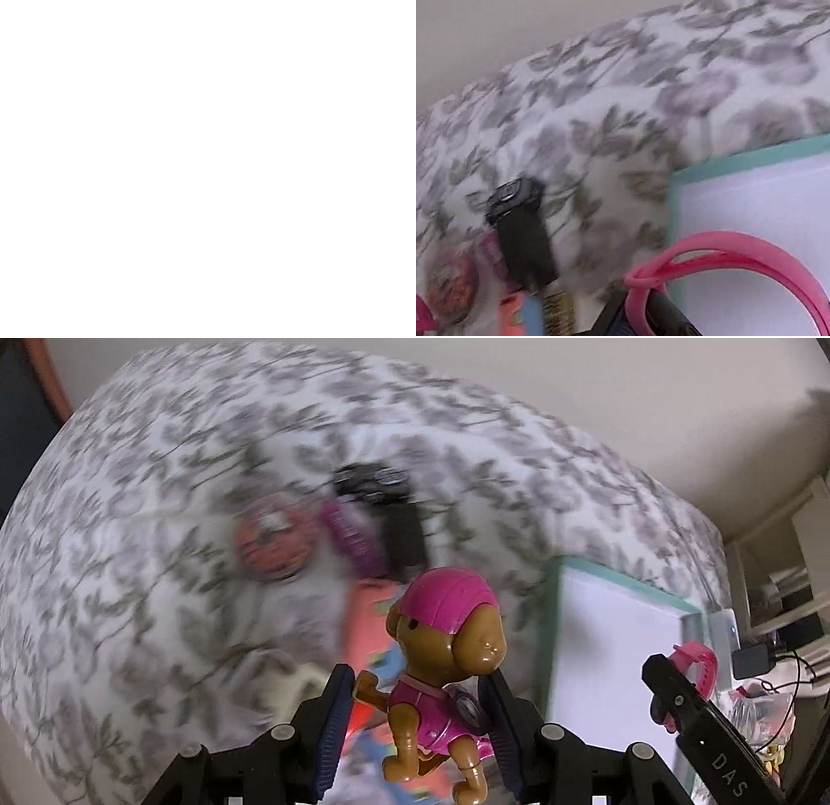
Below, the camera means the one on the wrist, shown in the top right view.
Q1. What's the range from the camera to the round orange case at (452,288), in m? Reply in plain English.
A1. The depth of the round orange case at (452,288) is 0.315 m.

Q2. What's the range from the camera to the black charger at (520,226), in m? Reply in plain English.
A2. The depth of the black charger at (520,226) is 0.284 m.

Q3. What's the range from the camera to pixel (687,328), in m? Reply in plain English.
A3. The depth of pixel (687,328) is 0.100 m.

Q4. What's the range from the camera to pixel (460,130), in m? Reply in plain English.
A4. The depth of pixel (460,130) is 0.511 m.

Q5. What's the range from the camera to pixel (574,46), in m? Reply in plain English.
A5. The depth of pixel (574,46) is 0.467 m.

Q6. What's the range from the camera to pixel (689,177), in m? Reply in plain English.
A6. The depth of pixel (689,177) is 0.244 m.

